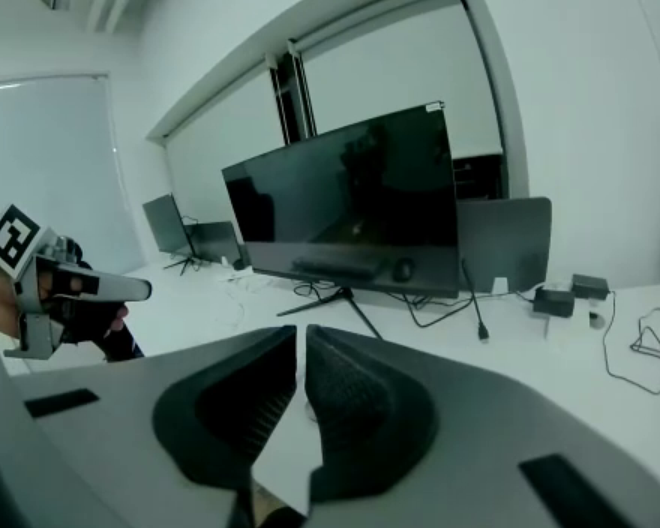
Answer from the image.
- what depth is the surface at (485, 266) at
A) 53 centimetres
B) 33 centimetres
- A) 53 centimetres
- what depth is the surface at (156, 332) at
A) 14 centimetres
B) 65 centimetres
C) 30 centimetres
- B) 65 centimetres
- what depth is the surface at (395, 284) at
A) 263 centimetres
B) 50 centimetres
C) 86 centimetres
D) 151 centimetres
- B) 50 centimetres
- what depth is the surface at (444, 306) at
A) 122 centimetres
B) 57 centimetres
- B) 57 centimetres
- what depth is the surface at (209, 156) at
A) 71 centimetres
B) 43 centimetres
C) 119 centimetres
D) 26 centimetres
- C) 119 centimetres
- what depth is the surface at (336, 252) at
A) 29 centimetres
B) 53 centimetres
- B) 53 centimetres
